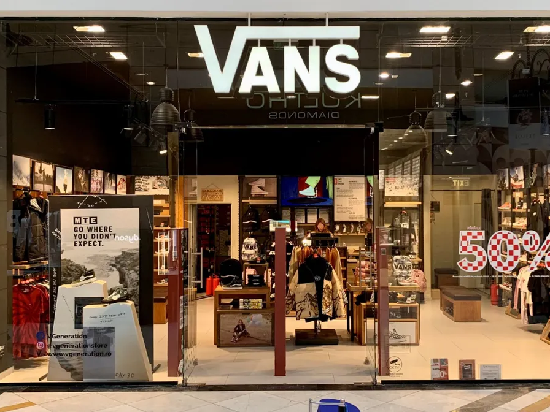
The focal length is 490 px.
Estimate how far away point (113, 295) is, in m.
4.797
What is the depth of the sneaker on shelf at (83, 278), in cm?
479.3
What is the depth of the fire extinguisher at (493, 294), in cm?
486.3
